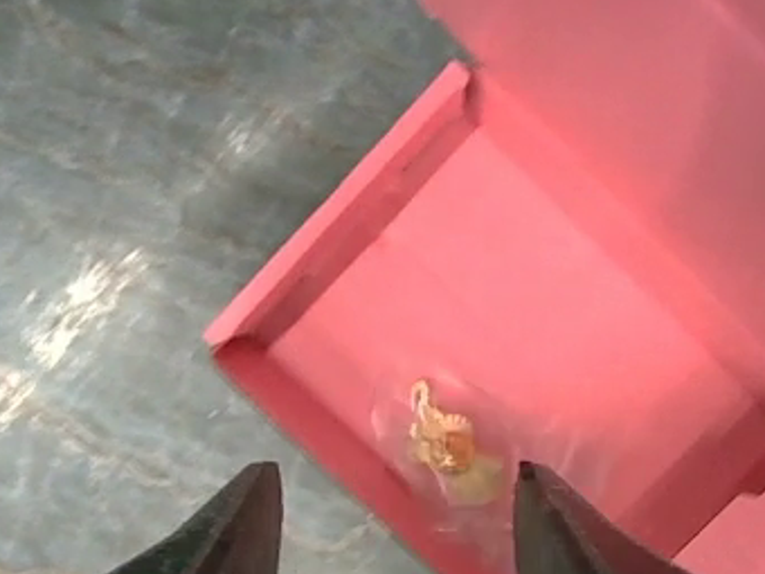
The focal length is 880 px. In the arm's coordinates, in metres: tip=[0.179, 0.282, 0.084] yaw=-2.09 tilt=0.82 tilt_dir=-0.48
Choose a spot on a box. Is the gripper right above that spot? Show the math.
Box: at (718, 232)
Where the gripper would land: (406, 434)
Gap right in the image ≈ 0.059 m
Gap up in the image ≈ 0.044 m
Image right, in the arm's axes = (cos(yaw), sin(yaw)) = (cos(-2.09), sin(-2.09)) = (-0.496, -0.868)
Image up, in the arm's axes = (-sin(yaw), cos(yaw)) = (0.868, -0.496)
Move = gap right × image right + gap up × image up = 0.059 × (-0.496, -0.868) + 0.044 × (0.868, -0.496) = (0.009, -0.073) m
Target = tip + move = (0.179, 0.282) + (0.009, -0.073) = (0.188, 0.209) m
Length of the move = √(0.009² + (-0.073)²) = 0.074 m
Lined up (within 0.02 m)? 0.074 ≥ 0.02, so no
